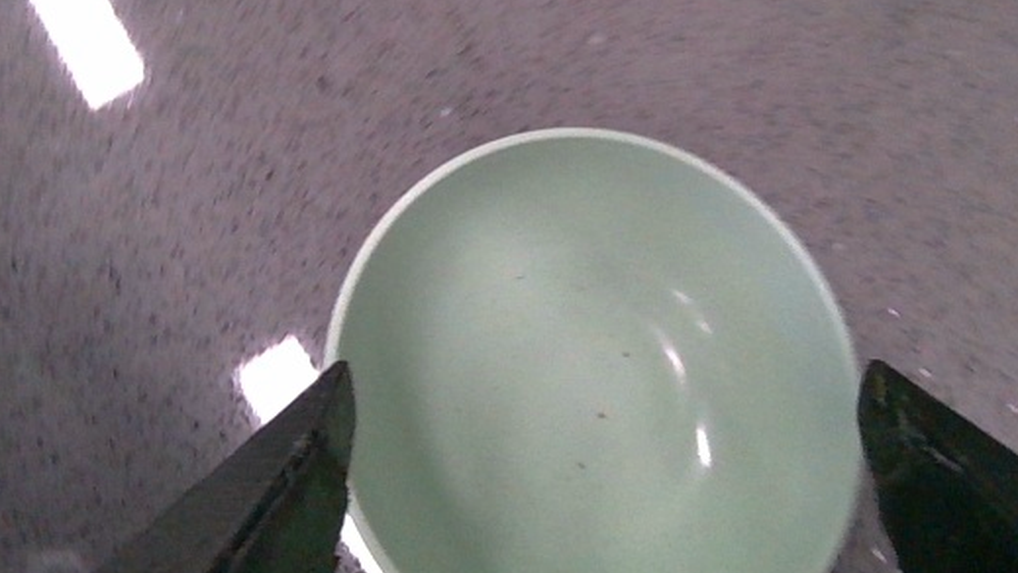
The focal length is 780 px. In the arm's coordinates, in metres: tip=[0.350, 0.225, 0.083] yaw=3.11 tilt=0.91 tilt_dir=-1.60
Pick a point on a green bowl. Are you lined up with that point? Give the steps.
Green bowl: pixel (597, 393)
Spot straight below the gripper: (548, 461)
Offset right in the image ≈ 0.014 m
Offset up in the image ≈ 0.020 m
Image right, in the arm's axes = (cos(yaw), sin(yaw)) = (cos(3.11), sin(3.11)) = (-1.000, 0.032)
Image up, in the arm's axes = (-sin(yaw), cos(yaw)) = (-0.032, -1.000)
Move = offset right × image right + offset up × image up = 0.014 × (-1.000, 0.032) + 0.020 × (-0.032, -1.000) = (-0.015, -0.020) m
New position = tip + move = (0.350, 0.225) + (-0.015, -0.020) = (0.335, 0.205) m
Distance to move = √((-0.015)² + (-0.020)²) = 0.025 m
Lined up (within 0.02 m)? 0.025 ≥ 0.02, so no
